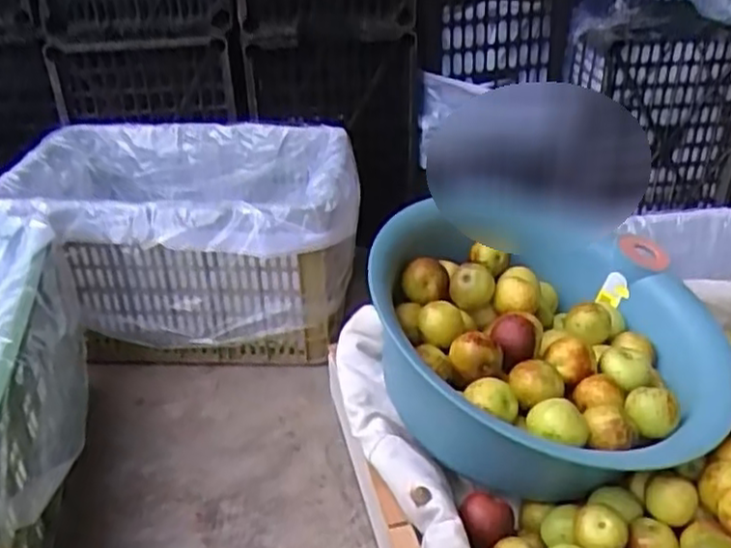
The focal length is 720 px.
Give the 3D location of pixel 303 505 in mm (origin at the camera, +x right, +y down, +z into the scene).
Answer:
(-88, 330, 1028)

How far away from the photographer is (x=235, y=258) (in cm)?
115.8

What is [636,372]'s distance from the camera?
502 millimetres

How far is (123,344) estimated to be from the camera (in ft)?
3.956

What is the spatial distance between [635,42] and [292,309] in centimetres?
77.4

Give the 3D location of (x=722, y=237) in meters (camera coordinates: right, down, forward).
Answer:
(0.542, -0.055, 1.068)

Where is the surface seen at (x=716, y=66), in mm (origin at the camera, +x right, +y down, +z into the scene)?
(660, -391, 1323)

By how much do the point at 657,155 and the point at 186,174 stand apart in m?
0.935

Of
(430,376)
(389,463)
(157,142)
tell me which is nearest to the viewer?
(430,376)

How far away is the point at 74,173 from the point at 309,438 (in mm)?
664

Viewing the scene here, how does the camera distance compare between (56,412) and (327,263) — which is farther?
(327,263)

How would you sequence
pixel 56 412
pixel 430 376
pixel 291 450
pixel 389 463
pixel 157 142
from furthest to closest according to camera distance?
1. pixel 157 142
2. pixel 291 450
3. pixel 56 412
4. pixel 389 463
5. pixel 430 376

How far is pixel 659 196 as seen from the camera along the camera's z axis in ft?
4.961

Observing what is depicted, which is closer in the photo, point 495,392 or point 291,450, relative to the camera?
point 495,392

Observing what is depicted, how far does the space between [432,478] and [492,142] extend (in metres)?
1.116

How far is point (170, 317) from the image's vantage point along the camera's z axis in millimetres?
1183

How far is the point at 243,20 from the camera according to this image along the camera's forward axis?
4.448ft

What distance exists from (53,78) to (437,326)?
113.8 cm

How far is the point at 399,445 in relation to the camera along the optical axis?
0.491 metres

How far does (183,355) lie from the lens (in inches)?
49.94

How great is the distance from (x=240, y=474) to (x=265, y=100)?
0.766 metres

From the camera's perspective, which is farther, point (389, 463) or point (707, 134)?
point (707, 134)

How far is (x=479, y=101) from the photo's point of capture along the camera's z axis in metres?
1.465
